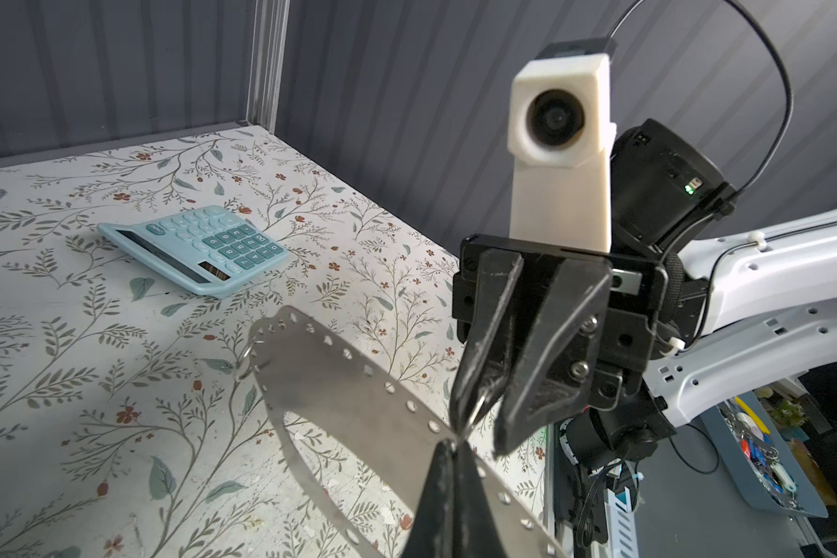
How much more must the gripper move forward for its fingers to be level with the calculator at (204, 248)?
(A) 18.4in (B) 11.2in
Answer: B
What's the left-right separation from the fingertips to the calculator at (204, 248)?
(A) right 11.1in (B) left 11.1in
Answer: B
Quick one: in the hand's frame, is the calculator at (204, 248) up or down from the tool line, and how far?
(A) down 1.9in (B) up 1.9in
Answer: A
